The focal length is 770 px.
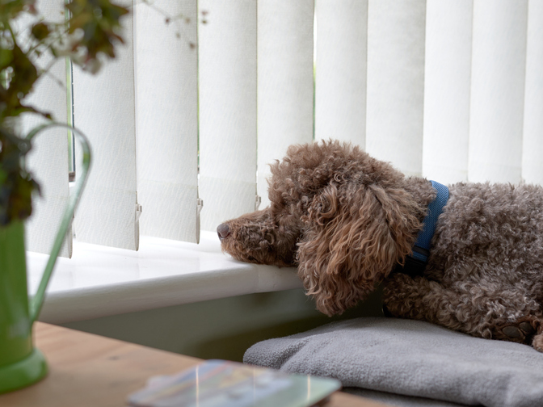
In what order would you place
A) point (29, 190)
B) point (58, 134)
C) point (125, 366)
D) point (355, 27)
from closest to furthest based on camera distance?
point (29, 190) → point (125, 366) → point (58, 134) → point (355, 27)

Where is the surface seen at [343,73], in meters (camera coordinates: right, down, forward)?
(0.13, -0.23, 1.37)

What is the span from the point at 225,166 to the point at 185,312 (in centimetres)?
26

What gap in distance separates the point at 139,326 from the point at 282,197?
0.29 metres

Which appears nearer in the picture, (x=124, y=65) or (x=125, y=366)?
(x=125, y=366)

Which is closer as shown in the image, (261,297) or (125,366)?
(125,366)

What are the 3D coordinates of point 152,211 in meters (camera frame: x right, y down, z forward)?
(-0.19, 0.01, 1.27)

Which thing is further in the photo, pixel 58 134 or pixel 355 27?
pixel 355 27

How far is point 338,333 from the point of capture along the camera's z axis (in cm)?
111

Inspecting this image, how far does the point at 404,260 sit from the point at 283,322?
0.80ft

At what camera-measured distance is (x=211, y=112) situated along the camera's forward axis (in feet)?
4.17

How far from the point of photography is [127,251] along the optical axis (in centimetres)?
127

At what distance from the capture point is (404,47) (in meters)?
1.41

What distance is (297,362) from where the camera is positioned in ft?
3.50

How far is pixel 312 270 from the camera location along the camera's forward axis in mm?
1142

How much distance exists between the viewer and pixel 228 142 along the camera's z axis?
4.19 feet

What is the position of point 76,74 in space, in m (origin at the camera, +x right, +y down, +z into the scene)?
(-0.29, -0.19, 1.19)

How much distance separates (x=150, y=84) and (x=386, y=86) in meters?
0.44

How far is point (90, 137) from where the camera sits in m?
1.19

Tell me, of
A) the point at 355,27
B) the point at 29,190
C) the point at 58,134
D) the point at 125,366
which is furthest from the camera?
the point at 355,27

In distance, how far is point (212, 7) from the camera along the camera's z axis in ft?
4.09

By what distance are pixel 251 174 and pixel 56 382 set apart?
2.23 feet

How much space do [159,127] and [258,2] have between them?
27 cm
